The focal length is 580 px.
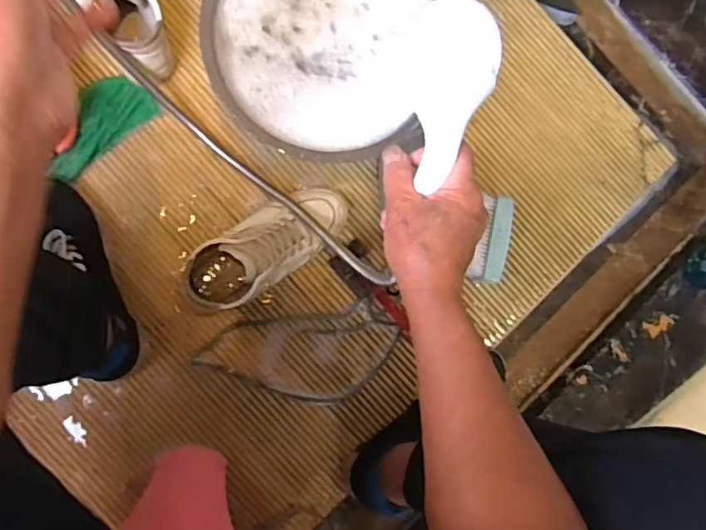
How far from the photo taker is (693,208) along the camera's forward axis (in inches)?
36.26

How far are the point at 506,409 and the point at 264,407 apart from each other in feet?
1.45

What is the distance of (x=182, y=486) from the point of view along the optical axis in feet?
2.30

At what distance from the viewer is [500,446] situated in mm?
400

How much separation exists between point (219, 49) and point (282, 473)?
0.54 m

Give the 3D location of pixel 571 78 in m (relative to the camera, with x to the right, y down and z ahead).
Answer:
(0.323, -0.277, 0.883)

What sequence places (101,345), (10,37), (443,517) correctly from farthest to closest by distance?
(101,345)
(443,517)
(10,37)

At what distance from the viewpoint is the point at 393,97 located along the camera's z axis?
2.178ft

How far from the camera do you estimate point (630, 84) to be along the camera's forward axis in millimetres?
917

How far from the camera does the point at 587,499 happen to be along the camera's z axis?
0.45 meters

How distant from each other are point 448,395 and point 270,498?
45.3cm

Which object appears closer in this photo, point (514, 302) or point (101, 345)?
point (101, 345)

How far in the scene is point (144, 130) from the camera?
0.76 meters

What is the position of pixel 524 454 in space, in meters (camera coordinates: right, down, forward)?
(0.113, 0.125, 0.399)

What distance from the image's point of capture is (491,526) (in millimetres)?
376

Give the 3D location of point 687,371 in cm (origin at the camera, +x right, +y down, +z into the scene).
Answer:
(49.1, 15.6, 90.5)

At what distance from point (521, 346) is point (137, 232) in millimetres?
565

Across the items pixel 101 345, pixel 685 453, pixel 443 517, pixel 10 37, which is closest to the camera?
pixel 10 37

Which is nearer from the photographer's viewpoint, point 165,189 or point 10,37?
point 10,37

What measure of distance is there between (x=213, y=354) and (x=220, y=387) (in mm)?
45

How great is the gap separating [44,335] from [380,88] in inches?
17.76

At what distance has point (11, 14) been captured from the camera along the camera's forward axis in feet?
0.90

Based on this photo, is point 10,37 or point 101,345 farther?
point 101,345
